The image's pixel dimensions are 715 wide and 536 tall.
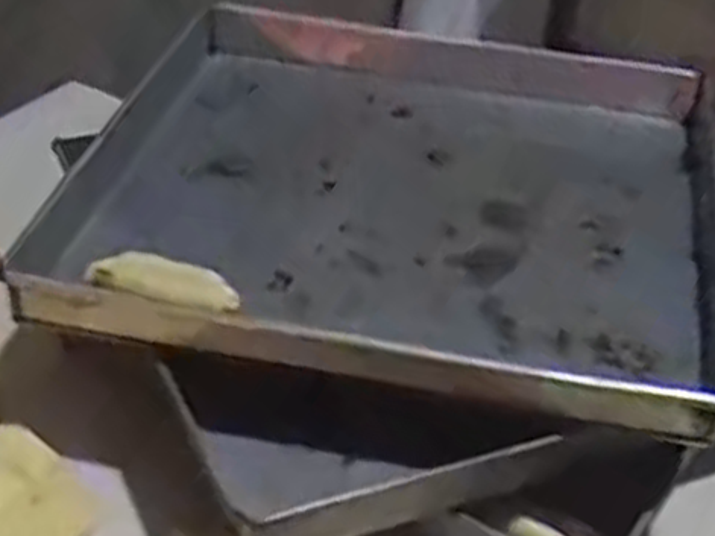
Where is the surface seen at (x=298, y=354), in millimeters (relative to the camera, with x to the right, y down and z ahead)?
(-36, 53, 674)

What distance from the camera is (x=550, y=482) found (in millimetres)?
692

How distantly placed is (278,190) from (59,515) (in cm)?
29.2

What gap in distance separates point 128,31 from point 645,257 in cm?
111.7

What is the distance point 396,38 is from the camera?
3.360 ft

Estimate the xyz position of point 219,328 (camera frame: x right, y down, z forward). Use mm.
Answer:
(-84, 38, 677)

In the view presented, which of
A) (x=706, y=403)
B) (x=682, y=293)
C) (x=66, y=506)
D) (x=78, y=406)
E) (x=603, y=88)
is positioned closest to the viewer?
(x=706, y=403)

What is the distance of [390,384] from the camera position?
674 mm

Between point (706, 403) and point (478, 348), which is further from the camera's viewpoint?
point (478, 348)

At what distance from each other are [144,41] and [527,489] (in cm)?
122.6

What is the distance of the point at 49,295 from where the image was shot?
688 mm

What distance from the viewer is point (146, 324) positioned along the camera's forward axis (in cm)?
68.6

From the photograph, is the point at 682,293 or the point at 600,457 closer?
the point at 600,457

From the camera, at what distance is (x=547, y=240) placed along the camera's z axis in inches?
32.34

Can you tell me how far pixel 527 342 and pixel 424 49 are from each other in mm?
363

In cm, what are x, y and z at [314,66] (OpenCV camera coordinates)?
(-4.0, -18.8, 105.5)

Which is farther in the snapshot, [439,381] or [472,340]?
[472,340]

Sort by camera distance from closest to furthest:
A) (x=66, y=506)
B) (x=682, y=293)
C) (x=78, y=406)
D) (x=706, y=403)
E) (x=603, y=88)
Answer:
(x=706, y=403) < (x=66, y=506) < (x=682, y=293) < (x=78, y=406) < (x=603, y=88)

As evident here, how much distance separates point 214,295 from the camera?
730 millimetres

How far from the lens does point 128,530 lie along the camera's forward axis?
711mm

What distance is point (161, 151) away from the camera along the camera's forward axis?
87.4 cm

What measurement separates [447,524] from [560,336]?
0.16m

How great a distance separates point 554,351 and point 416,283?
112 millimetres
